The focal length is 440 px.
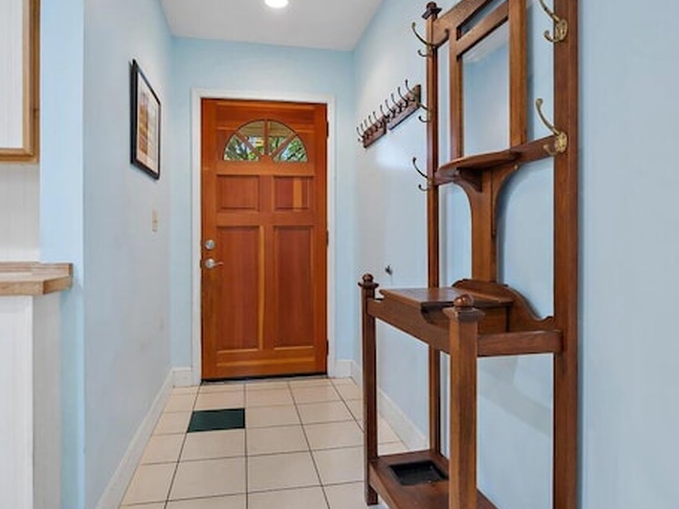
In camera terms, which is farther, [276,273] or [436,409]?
[276,273]

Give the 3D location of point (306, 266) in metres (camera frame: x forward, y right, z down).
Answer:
(3.50, -0.27, 0.10)

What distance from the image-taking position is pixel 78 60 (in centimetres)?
143

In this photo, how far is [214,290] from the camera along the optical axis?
3.34 meters

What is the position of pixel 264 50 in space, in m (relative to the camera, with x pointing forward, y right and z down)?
(3.35, -0.56, -1.53)

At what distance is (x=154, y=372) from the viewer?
2.60 meters

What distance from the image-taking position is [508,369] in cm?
141

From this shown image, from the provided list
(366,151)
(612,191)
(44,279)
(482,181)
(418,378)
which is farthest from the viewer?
(366,151)

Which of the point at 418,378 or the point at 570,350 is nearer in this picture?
the point at 570,350

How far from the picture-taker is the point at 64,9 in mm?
1429

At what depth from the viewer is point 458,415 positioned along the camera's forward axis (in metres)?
0.99

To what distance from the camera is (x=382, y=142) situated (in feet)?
8.82

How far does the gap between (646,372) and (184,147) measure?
3121mm

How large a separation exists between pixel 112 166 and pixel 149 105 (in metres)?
0.84

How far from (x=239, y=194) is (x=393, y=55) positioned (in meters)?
1.53

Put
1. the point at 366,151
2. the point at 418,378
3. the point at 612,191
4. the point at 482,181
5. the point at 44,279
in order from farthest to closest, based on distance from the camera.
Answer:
the point at 366,151 → the point at 418,378 → the point at 482,181 → the point at 44,279 → the point at 612,191

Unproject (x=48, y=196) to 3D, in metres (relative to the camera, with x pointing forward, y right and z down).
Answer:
(1.42, -0.95, -0.19)

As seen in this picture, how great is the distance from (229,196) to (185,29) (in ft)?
3.87

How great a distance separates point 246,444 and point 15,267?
1.36 meters

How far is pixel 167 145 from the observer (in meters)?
3.13

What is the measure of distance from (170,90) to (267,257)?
1.38 meters

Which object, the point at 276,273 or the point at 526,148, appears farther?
the point at 276,273

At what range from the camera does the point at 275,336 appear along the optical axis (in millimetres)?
3454
